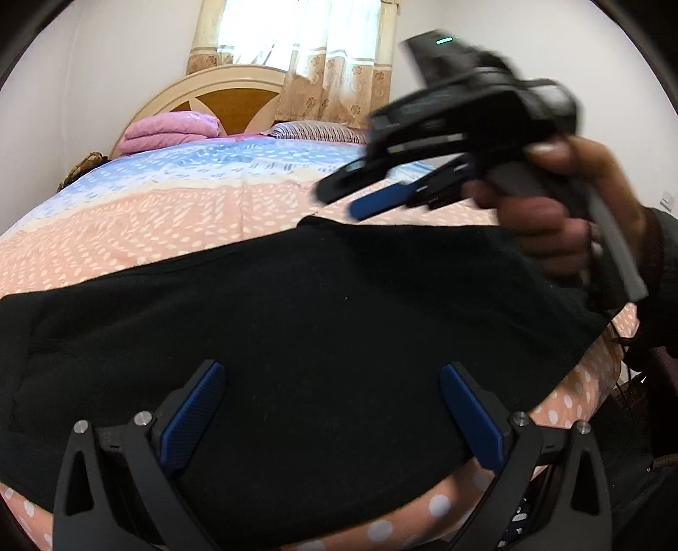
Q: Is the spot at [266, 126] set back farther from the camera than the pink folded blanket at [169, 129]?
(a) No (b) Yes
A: (b) Yes
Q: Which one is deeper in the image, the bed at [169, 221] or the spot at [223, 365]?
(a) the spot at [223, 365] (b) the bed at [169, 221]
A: (b) the bed at [169, 221]
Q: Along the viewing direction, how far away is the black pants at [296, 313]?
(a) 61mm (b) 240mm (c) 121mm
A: (c) 121mm
